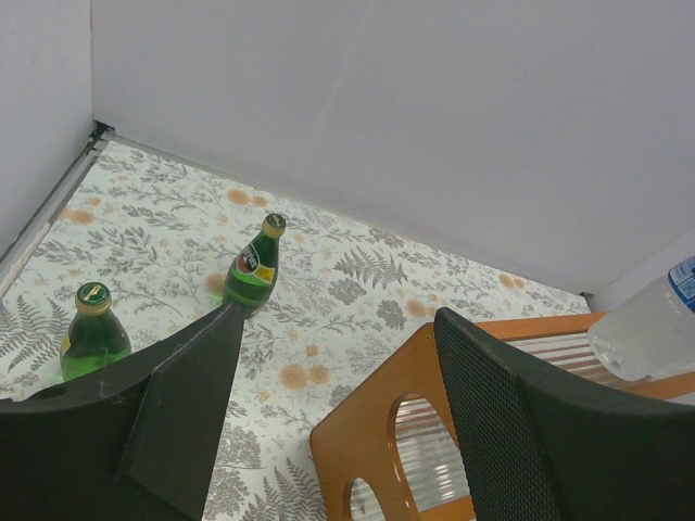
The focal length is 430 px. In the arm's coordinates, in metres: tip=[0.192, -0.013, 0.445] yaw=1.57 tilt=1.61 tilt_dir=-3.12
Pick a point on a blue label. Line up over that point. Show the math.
Blue label: pixel (681, 276)
Going straight down, the gripper lands: below the image
Error right in the image ≈ 0.338 m
Error up in the image ≈ 0.154 m
Image right, in the arm's axes = (cos(yaw), sin(yaw)) = (cos(1.57), sin(1.57)) = (0.001, 1.000)
Image up, in the arm's axes = (-sin(yaw), cos(yaw)) = (-1.000, 0.001)
Move = error right · image right + error up · image up = 0.338 · (0.001, 1.000) + 0.154 · (-1.000, 0.001) = (-0.154, 0.338) m
Target = tip + move = (0.192, -0.013) + (-0.154, 0.338) = (0.038, 0.325) m
Length of the move = √((-0.154)² + 0.338²) = 0.371 m
Already lined up (within 0.02 m)? 0.371 ≥ 0.02, so no
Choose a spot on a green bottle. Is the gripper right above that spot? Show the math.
Green bottle: pixel (252, 276)
Going straight down, the gripper lands: below the image
Error right in the image ≈ 0.019 m
Error up in the image ≈ 0.276 m
Image right, in the arm's axes = (cos(yaw), sin(yaw)) = (cos(1.57), sin(1.57)) = (0.001, 1.000)
Image up, in the arm's axes = (-sin(yaw), cos(yaw)) = (-1.000, 0.001)
Move = error right · image right + error up · image up = 0.019 · (0.001, 1.000) + 0.276 · (-1.000, 0.001) = (-0.276, 0.019) m
Target = tip + move = (0.192, -0.013) + (-0.276, 0.019) = (-0.084, 0.006) m
Length of the move = √((-0.276)² + 0.019²) = 0.277 m
Lined up (within 0.02 m)? 0.277 ≥ 0.02, so no
